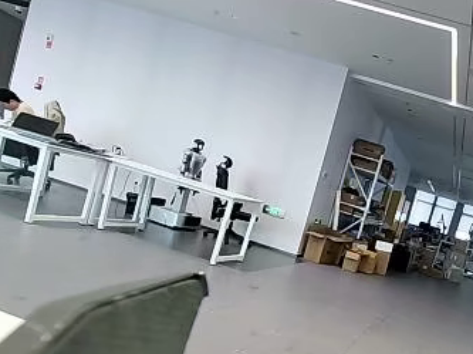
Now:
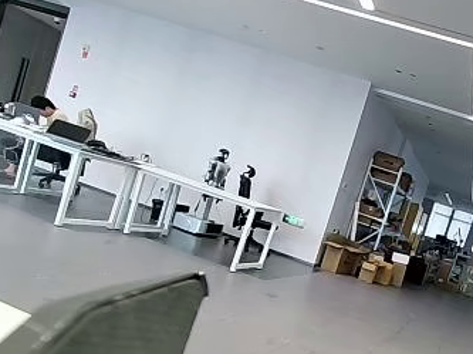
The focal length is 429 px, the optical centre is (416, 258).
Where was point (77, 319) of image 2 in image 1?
on the gripper
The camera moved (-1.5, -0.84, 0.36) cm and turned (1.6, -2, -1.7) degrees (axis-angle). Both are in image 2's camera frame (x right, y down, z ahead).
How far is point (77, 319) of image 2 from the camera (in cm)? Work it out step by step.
In image 1: it moves with the camera, so can't triangulate
Estimated depth ≈ 5.6 cm
